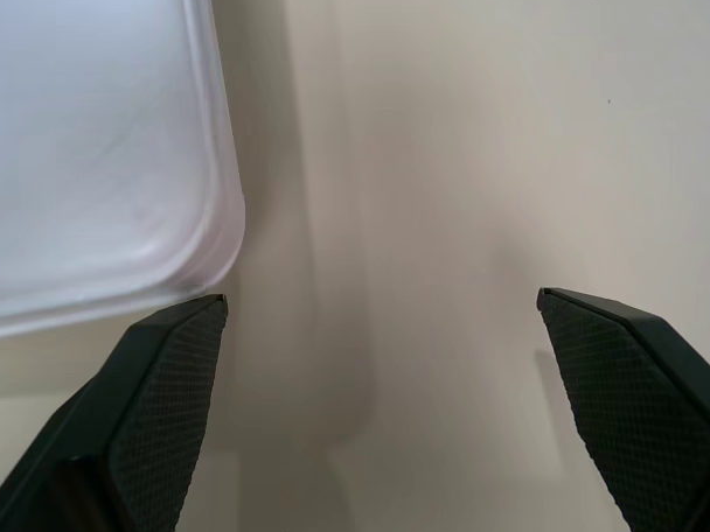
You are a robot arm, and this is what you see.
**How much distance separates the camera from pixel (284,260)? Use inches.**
4.7 in

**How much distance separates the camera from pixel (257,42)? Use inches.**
5.2 in

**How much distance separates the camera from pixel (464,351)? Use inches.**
4.7 in

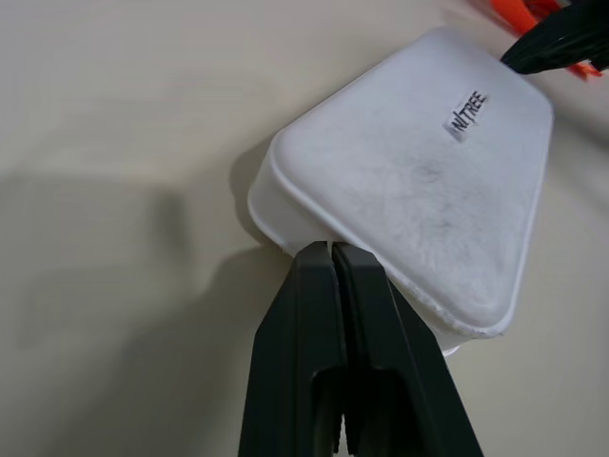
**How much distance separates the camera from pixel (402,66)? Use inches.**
6.0 in

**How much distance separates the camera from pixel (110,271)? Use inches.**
3.8 in

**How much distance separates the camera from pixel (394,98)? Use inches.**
5.4 in

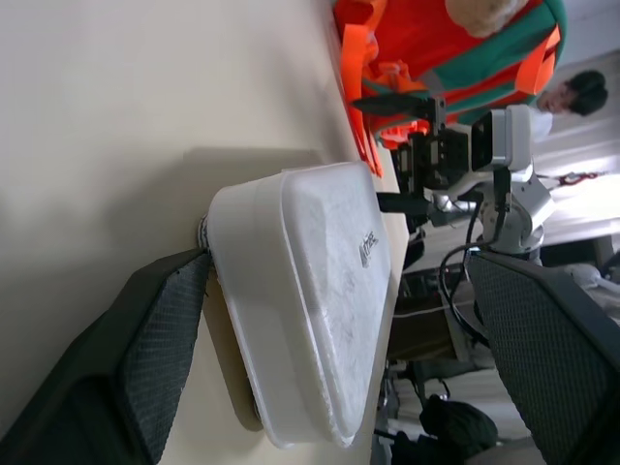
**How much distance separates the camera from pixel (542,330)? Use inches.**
2.7 in

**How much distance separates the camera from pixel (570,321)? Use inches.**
2.5 in

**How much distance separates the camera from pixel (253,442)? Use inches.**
4.4 in

